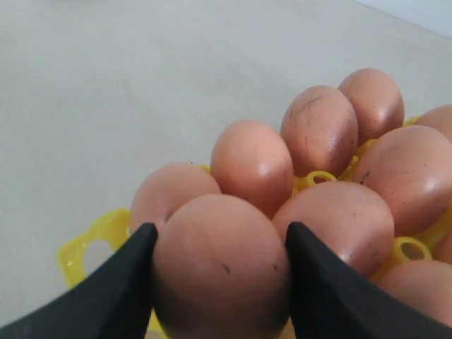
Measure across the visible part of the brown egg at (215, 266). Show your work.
Physical size: about 3.8 cm
Endpoints: (152, 266), (288, 266)
Size in pixels = 288 - 152 = 136 px
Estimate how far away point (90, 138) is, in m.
0.273
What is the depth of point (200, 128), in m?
0.286
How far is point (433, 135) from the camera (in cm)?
16.2
